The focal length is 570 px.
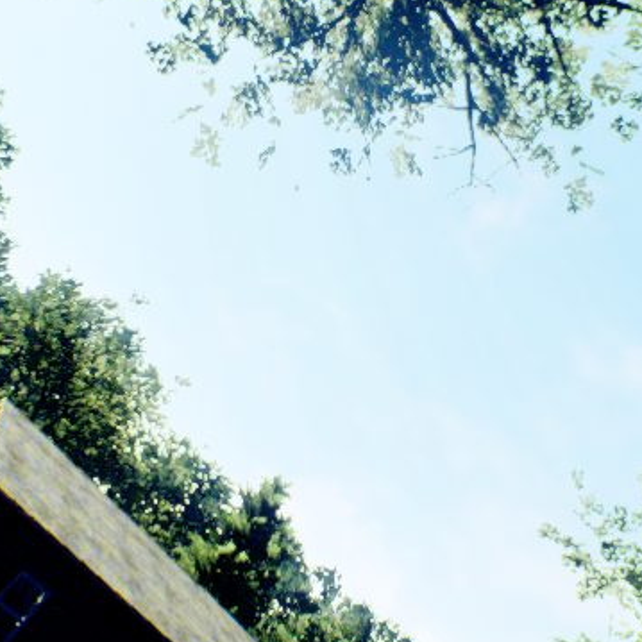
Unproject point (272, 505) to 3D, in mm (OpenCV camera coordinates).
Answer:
(-5185, 19735, 63540)

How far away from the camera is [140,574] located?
58.1 ft

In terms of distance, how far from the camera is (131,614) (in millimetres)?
16560

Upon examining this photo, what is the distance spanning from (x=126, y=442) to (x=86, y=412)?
18.9m

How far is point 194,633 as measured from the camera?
58.9ft

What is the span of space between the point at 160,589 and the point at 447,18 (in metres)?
18.0

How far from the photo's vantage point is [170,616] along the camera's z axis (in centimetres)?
1729

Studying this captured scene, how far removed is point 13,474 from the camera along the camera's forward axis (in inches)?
582

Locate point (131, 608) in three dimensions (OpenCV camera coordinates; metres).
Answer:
(-4.88, 7.36, 15.35)

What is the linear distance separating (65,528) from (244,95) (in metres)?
11.8

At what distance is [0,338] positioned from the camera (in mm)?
77176

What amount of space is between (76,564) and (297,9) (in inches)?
607

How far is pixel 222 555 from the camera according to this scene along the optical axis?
194 ft

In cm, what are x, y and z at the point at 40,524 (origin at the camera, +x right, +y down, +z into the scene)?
(-667, 479, 1409)

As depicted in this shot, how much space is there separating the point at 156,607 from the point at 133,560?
75.7 inches

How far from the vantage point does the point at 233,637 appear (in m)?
21.8

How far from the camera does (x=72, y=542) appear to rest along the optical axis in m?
14.8
